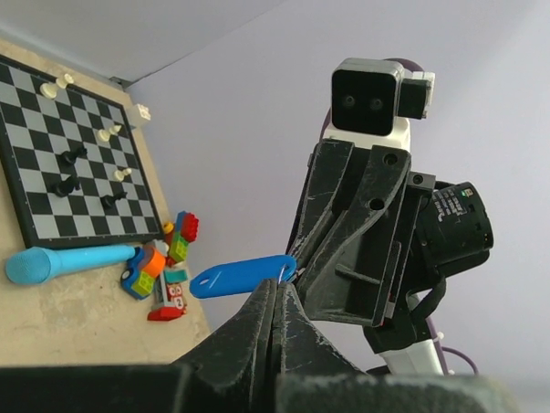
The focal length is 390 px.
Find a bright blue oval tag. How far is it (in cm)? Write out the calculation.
Location: (241, 274)
Endpoints: (240, 261), (246, 292)
Size in pixels = √((246 − 240)² + (292 − 261)²) = 32 px
Actual size ≈ 1.3 cm
Distance from the camera = focal length × actual size / size in pixels = 390 × 1.3 / 32 = 15.8 cm
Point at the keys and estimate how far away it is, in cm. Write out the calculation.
Location: (292, 267)
Endpoints: (240, 261), (246, 291)
Size in pixels = √((246 − 240)² + (291 − 261)²) = 31 px
Actual size ≈ 1.3 cm
Distance from the camera = focal length × actual size / size in pixels = 390 × 1.3 / 31 = 16.4 cm
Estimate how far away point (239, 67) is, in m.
0.914
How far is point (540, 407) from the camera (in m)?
0.769
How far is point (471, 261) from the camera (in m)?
0.322
